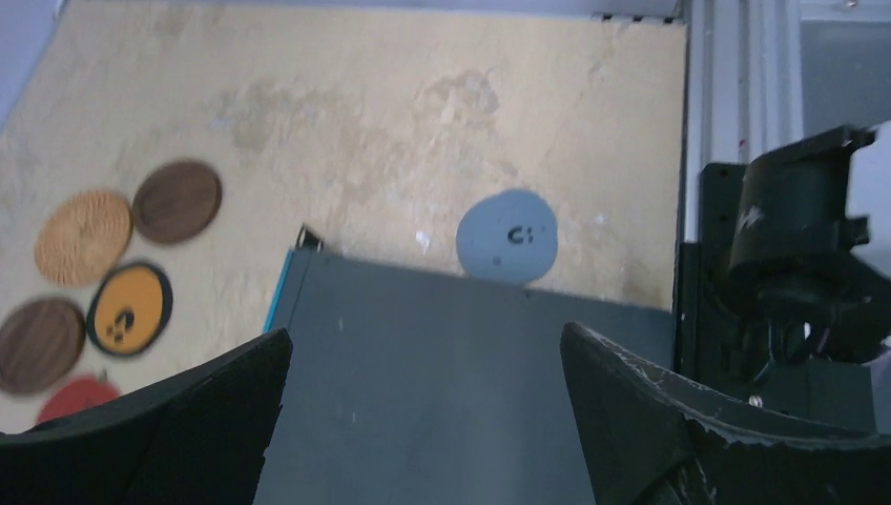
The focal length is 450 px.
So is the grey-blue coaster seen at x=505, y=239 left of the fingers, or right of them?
Right.
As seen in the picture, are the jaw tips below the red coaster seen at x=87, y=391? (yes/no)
No.
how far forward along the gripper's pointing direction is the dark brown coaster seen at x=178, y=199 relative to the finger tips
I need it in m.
~0.248 m.
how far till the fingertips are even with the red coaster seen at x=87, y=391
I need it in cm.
~9.3 cm.
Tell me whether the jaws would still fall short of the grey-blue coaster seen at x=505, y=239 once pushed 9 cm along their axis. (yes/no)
Yes.
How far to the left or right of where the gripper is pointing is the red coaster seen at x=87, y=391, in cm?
Left 30.7 cm.
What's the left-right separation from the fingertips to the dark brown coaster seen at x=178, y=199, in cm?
Left 25.4 cm.
